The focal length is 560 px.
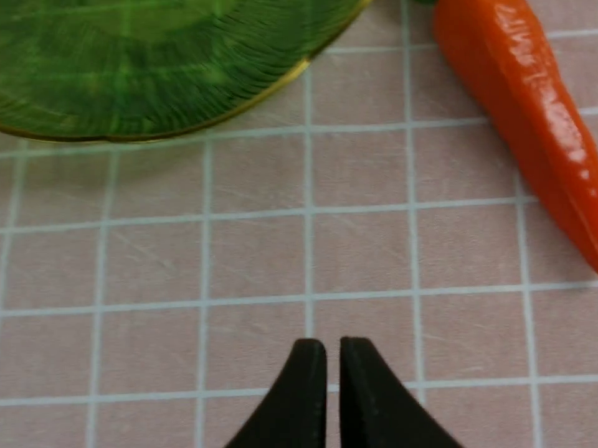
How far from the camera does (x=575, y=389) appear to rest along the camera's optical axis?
24.0 centimetres

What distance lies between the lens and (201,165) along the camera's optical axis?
26.1 cm

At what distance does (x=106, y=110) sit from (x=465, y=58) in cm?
15.9

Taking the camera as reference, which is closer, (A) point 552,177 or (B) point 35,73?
(A) point 552,177

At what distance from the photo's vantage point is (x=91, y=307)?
25.6cm

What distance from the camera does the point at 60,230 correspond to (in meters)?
0.26

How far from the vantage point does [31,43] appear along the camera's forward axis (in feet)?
0.89

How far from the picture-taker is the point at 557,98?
0.751 feet

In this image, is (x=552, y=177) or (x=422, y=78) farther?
(x=422, y=78)

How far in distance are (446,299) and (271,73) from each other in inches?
5.03

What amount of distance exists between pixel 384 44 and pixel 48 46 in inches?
6.21

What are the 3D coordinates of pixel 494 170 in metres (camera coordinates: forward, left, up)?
(0.255, -0.089, 0.024)

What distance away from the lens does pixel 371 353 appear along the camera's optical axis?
0.11m

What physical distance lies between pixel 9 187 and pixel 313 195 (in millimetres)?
140

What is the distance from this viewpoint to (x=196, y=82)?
0.26 m

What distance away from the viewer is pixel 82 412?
248 mm

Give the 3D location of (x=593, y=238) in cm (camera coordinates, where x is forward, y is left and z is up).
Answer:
(22.9, -12.0, -0.6)

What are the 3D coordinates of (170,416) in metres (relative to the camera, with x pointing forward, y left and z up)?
(0.246, 0.056, -0.084)

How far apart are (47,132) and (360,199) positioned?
13.9cm

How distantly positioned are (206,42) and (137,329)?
13.5 centimetres
